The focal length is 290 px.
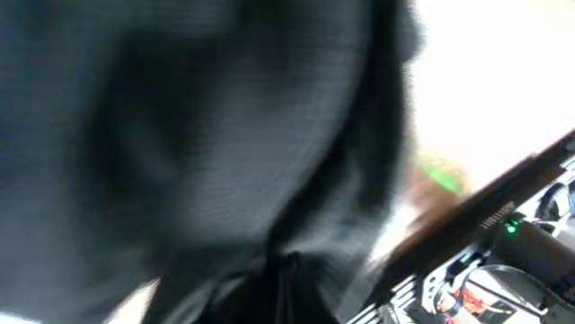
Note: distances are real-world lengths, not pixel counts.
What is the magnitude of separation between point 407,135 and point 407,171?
0.110ft

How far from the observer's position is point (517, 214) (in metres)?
0.285

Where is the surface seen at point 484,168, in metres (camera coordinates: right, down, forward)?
(0.182, 0.006, 0.269)

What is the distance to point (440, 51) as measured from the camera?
0.165 meters

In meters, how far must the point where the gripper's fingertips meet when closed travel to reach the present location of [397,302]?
0.225

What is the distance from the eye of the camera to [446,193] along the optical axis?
258 millimetres

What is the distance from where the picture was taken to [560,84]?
256 millimetres

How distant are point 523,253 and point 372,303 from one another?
148 millimetres

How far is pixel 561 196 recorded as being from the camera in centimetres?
30.8

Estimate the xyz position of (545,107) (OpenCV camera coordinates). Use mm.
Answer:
(237, -51, 266)

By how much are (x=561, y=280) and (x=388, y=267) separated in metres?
0.139

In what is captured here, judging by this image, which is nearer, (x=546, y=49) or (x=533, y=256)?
(x=546, y=49)

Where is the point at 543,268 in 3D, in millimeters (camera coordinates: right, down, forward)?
(224, 93, 254)

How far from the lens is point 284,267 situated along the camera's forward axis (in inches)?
3.11

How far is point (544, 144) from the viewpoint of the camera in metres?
0.309

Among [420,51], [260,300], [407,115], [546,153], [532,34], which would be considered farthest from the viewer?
[546,153]

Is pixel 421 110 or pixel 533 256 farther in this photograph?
pixel 533 256

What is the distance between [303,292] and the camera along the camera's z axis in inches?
2.59

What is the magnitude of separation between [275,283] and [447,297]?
0.292 metres

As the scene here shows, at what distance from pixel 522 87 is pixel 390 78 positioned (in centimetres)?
14.8

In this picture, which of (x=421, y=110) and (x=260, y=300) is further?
(x=421, y=110)

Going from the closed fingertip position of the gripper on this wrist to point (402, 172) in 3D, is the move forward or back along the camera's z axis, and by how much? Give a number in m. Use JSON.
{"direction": "forward", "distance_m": 0.111}

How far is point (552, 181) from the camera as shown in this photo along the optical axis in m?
0.293

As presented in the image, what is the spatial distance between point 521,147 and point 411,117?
0.184m

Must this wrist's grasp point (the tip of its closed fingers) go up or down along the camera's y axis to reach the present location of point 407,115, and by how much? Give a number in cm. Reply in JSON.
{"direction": "up", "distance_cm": 6.2}

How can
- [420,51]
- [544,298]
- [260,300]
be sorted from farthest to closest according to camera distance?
[544,298]
[420,51]
[260,300]

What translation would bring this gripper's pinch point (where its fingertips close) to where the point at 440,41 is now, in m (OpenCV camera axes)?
(0.085, -0.101, 0.066)
